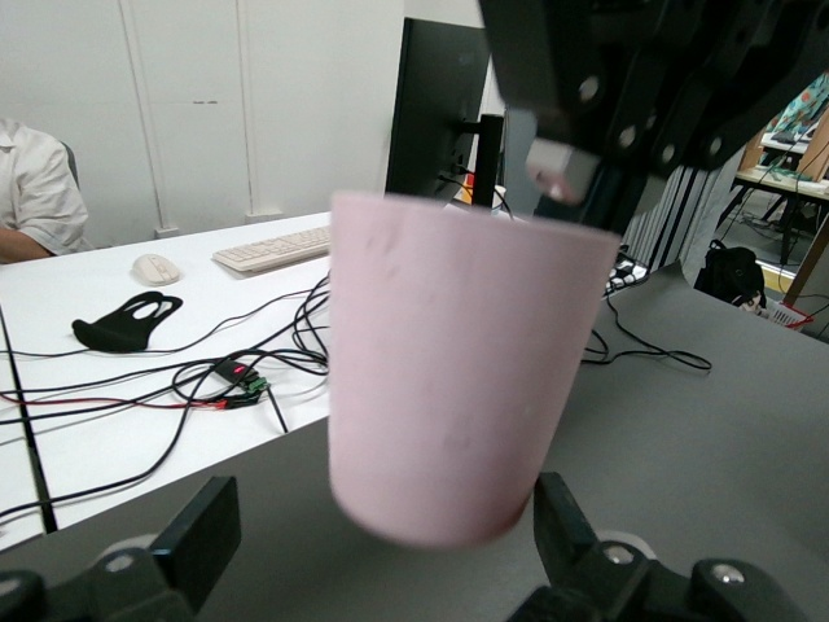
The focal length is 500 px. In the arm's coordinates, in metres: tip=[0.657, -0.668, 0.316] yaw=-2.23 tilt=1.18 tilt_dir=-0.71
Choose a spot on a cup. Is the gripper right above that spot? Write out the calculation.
Cup: at (459, 376)
Where the gripper would land: below the picture
Error right in the picture ≈ 0.011 m
Error up in the picture ≈ -0.029 m (measured parallel to the ground, though from here the point appears above the landing spot)
Picture right, in the arm's axes = (cos(yaw), sin(yaw)) = (cos(-2.23), sin(-2.23)) = (-0.612, -0.790)
Picture up, in the arm's axes = (-sin(yaw), cos(yaw)) = (0.790, -0.612)
Move = error right · picture right + error up · picture up = 0.011 · (-0.612, -0.790) + (-0.029) · (0.790, -0.612) = (-0.030, 0.009) m
Goal = tip + move = (0.657, -0.668) + (-0.030, 0.009) = (0.627, -0.659) m
Distance to move = √((-0.030)² + 0.009²) = 0.031 m
Lined up (within 0.02 m)? 0.031 ≥ 0.02, so no
